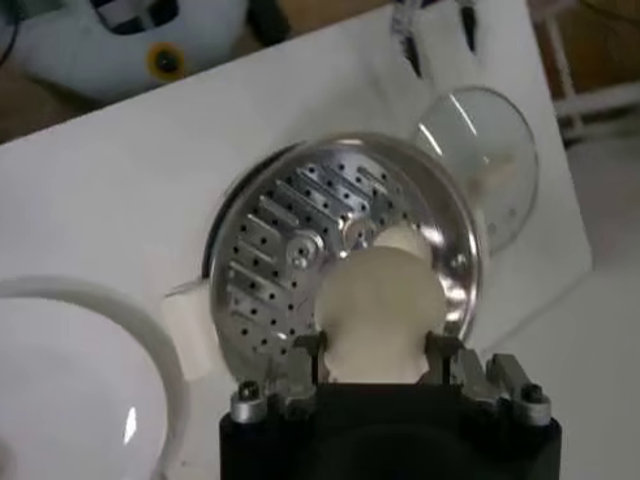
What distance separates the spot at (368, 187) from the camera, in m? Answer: Roughly 0.497 m.
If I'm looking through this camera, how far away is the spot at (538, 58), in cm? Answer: Roughly 77.1 cm.
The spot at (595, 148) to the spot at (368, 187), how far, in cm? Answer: Roughly 151.8 cm.
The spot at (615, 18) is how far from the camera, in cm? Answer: Roughly 181.4 cm.
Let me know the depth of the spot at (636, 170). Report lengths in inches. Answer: Roughly 47.4 in.
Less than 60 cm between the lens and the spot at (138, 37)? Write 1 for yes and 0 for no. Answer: 0
